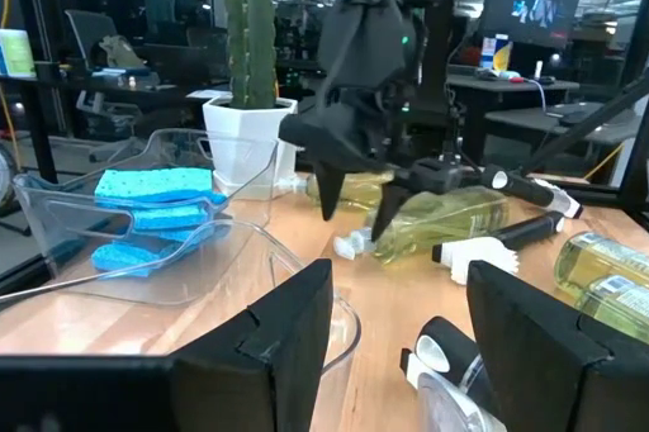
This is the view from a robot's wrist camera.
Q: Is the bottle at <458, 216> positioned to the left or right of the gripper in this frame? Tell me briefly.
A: Right, as far as I can tell.
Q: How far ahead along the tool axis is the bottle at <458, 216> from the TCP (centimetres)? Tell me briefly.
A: Roughly 38.8 cm ahead of the tips.
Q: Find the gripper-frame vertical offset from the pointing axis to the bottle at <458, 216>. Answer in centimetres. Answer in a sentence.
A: Move the gripper 13.1 cm down.
